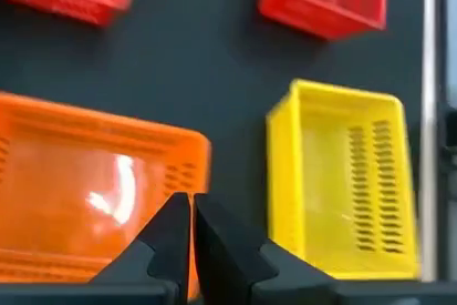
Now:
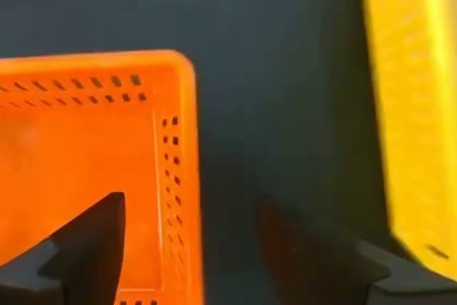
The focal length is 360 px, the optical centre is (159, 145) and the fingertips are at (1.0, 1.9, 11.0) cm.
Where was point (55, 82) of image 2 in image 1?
[131, 133]
